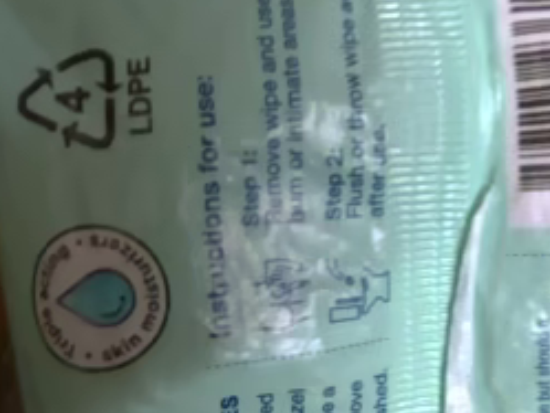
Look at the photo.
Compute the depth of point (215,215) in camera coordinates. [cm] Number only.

6.4

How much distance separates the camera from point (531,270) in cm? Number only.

7.0

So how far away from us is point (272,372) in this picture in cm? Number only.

6.5

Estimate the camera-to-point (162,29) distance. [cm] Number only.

6.7

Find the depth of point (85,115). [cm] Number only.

6.7

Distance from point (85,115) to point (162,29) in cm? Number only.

1.1

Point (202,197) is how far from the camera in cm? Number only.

6.4

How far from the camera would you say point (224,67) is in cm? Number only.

6.6

